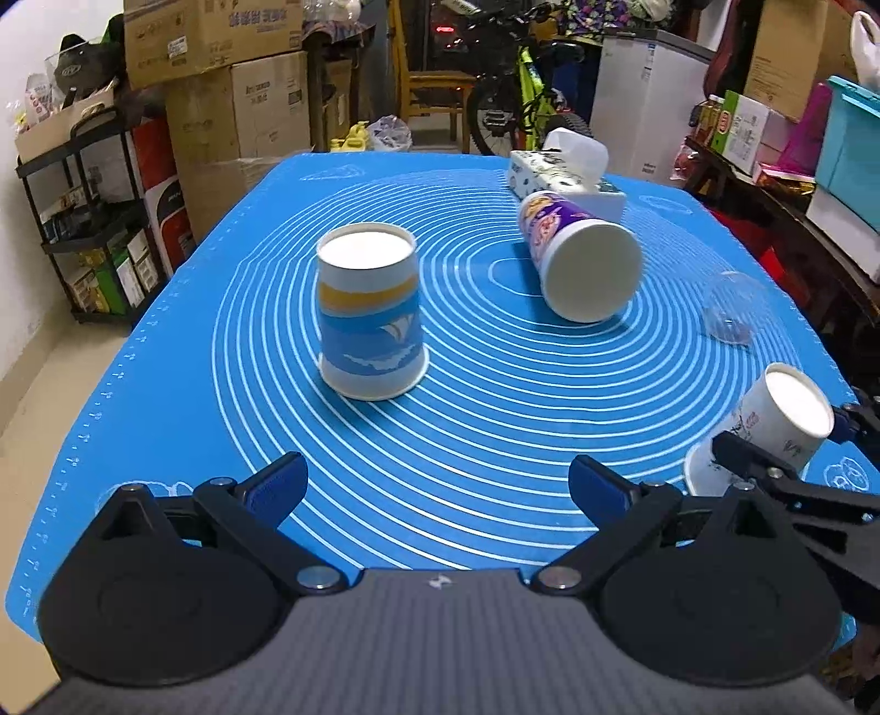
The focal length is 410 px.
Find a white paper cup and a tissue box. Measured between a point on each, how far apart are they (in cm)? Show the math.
White paper cup: pixel (374, 353), depth ≈ 21.9 cm
Tissue box: pixel (533, 172), depth ≈ 41.5 cm
Offset across the image ≈ 24.6 cm
Depth offset = 41.5 − 21.9 = 19.6 cm
Straight-line distance = √(offset across the image² + depth offset²) = √(24.6² + 19.6²) = 31.5 cm
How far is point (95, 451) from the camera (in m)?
0.189
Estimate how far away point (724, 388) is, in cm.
25.8
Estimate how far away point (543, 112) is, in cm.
101.7
